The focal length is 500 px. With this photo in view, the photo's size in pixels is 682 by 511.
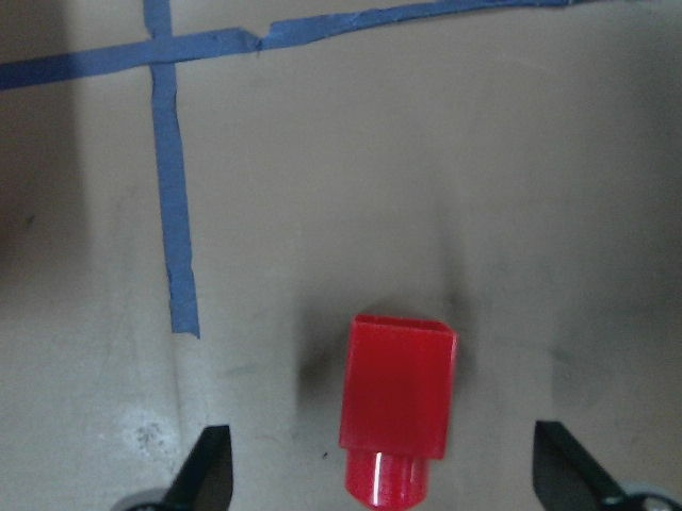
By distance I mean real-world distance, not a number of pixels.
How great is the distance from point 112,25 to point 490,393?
0.194m

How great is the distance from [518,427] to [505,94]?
0.118 meters

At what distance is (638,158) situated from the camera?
17.3 cm

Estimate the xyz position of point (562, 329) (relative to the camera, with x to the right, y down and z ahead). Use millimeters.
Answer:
(76, 26, 173)

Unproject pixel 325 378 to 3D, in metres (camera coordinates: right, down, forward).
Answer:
(-0.006, 0.044, 0.178)

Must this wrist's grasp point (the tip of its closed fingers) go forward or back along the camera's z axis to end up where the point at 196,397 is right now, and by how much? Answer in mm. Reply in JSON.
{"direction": "forward", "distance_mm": 20}

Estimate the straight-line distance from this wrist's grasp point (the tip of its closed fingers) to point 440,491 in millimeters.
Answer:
37

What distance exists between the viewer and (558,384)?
0.566 feet

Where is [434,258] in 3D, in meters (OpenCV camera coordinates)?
(0.032, 0.001, 0.176)

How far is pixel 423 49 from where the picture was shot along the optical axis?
0.178m

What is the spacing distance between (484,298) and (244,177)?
97 mm

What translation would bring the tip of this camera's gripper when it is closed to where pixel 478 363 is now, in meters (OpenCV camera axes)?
(0.036, -0.020, 0.014)

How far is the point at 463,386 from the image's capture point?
0.175m

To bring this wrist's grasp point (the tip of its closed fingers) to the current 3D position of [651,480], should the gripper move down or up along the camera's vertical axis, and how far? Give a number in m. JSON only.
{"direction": "down", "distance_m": 0.020}

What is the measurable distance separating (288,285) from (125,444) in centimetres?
8.4

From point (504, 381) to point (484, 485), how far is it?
0.122 ft

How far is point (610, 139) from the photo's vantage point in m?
0.174

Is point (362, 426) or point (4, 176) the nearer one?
point (362, 426)

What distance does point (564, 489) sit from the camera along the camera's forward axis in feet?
0.408

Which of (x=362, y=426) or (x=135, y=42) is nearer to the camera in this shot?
(x=362, y=426)

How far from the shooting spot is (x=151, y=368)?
181mm

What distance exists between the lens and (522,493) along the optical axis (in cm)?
17.2

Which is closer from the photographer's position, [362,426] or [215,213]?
[362,426]

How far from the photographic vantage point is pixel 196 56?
0.601 ft

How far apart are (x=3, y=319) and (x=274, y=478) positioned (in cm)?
11.7
